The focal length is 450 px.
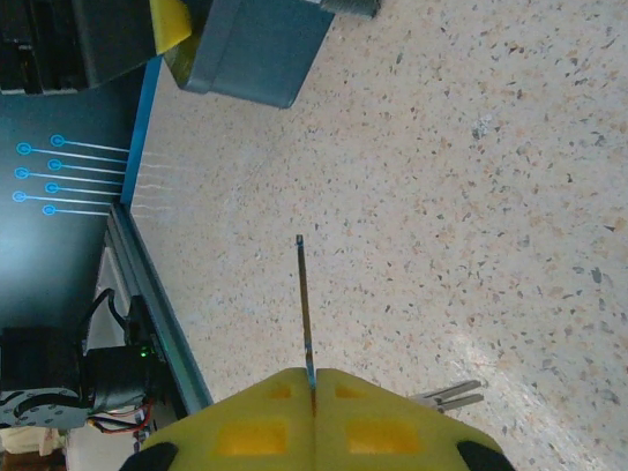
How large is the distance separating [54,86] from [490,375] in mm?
228

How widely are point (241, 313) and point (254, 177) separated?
0.104m

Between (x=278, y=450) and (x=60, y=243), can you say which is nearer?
(x=278, y=450)

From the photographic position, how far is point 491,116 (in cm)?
18.3

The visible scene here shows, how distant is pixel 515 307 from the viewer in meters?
0.172

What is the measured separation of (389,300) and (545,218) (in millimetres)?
85

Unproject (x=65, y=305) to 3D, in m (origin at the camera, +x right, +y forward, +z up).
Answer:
(-0.423, 0.761, -0.119)

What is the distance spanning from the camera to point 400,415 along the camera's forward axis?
2.82 inches

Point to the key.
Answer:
(305,313)

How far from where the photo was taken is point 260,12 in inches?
9.61

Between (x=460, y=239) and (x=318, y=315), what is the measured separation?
10.8cm

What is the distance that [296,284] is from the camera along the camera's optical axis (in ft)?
0.949

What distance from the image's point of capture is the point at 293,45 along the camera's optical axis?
0.883ft

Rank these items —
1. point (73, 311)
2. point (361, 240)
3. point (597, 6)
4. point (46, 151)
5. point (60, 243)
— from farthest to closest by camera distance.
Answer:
1. point (73, 311)
2. point (60, 243)
3. point (46, 151)
4. point (361, 240)
5. point (597, 6)

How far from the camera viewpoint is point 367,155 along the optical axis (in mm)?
241

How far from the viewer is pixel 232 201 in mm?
367

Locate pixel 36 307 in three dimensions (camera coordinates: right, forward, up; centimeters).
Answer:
(-45.7, 73.5, -11.9)

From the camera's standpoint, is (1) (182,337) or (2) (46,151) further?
(2) (46,151)
